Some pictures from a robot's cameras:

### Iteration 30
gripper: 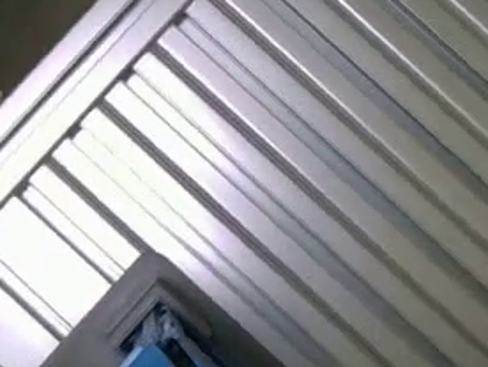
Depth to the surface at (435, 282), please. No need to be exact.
14 inches.


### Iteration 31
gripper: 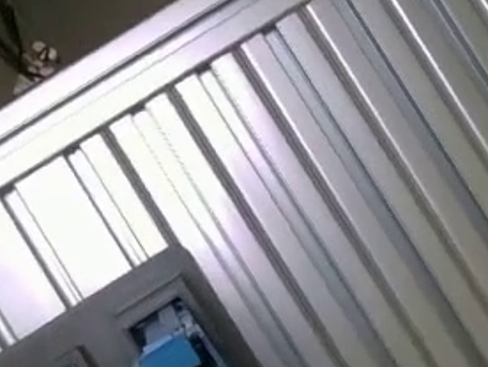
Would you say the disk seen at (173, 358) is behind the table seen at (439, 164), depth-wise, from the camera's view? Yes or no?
No.

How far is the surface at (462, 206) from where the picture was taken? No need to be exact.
15 inches.

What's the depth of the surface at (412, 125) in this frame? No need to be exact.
15 inches.

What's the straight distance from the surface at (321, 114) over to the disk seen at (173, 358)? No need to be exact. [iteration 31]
8 inches.

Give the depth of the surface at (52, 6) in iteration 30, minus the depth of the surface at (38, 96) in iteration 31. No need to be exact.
32 inches.

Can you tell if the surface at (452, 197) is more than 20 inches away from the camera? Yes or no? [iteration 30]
No.

